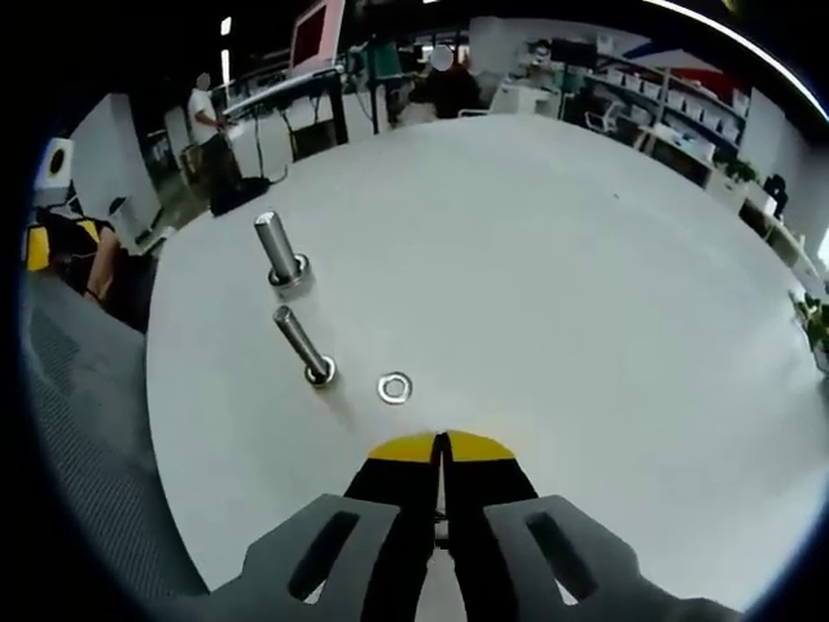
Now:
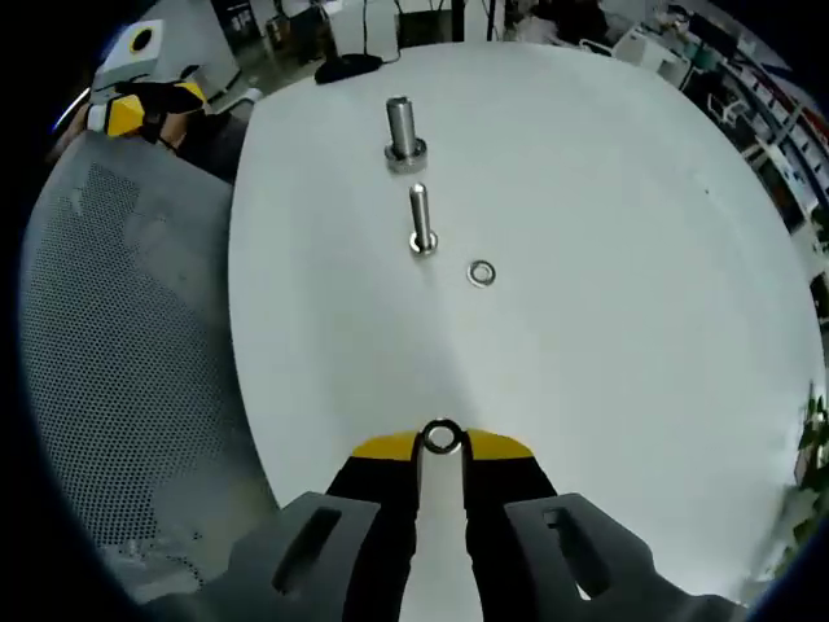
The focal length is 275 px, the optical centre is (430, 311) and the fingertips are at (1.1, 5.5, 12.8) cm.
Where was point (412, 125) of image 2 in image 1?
[287, 243]
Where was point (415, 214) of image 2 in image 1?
[294, 345]
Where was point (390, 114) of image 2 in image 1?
[262, 237]
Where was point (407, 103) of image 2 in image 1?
[275, 222]
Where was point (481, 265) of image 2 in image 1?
[393, 377]
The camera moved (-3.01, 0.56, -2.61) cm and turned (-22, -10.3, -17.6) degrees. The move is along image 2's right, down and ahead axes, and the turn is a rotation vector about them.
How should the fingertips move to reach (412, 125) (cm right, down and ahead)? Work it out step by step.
In image 1: (287, 243)
Lens distortion: too large to triangulate
Depth by eye ≈ 17.7 cm
Right of the camera ≈ -1.4 cm
Down from the camera ≈ -14.4 cm
From the fingertips = (right, down, depth) - fingertips = (-1.4, -14.4, 17.7) - (1.1, 5.5, 12.8) = (-2.5, -19.9, 4.9) cm
Would closing now pinch that exact spot? no
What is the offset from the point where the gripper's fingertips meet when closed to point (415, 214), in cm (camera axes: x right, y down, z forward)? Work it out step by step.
In image 1: (294, 345)
Lens distortion: too large to triangulate
Depth by eye ≈ 15.2 cm
Right of the camera ≈ -0.9 cm
Down from the camera ≈ -5.6 cm
From the fingertips = (right, down, depth) - fingertips = (-0.9, -5.6, 15.2) - (1.1, 5.5, 12.8) = (-2.0, -11.1, 2.4) cm
Would closing now pinch that exact spot? no
